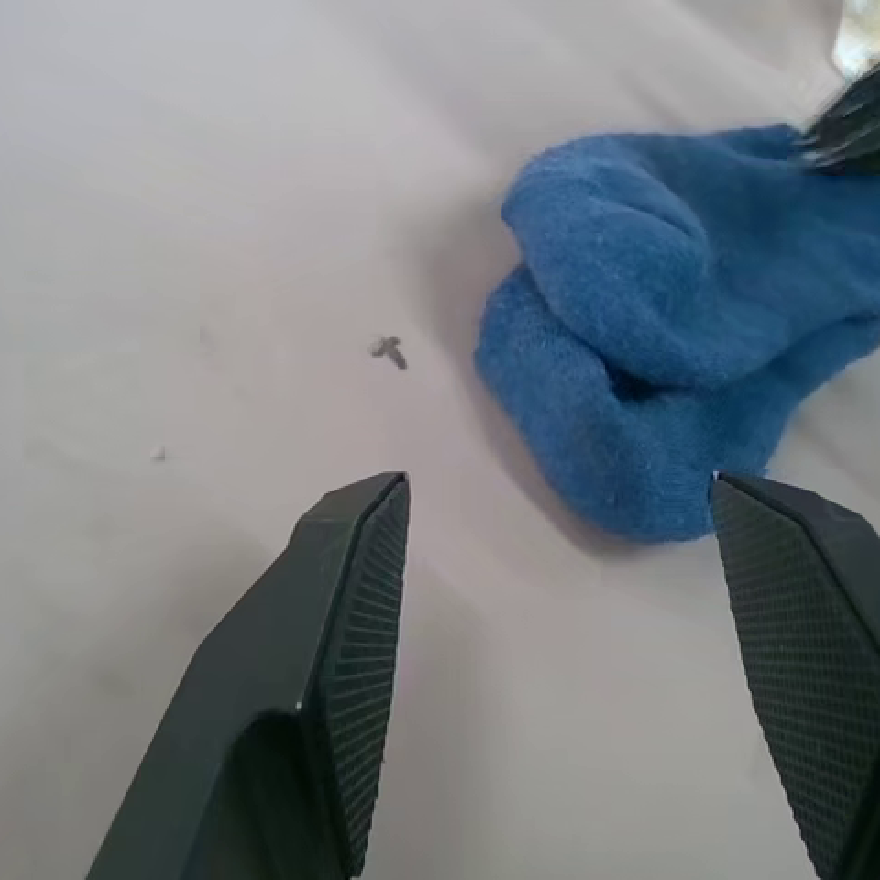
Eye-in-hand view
[request] For a two-finger grasp, how wide is the cloth? A rough figure will do.
[reply] 88 mm.
[request] Report the depth value at the cloth. A rough figure will do.
[reply] 162 mm.
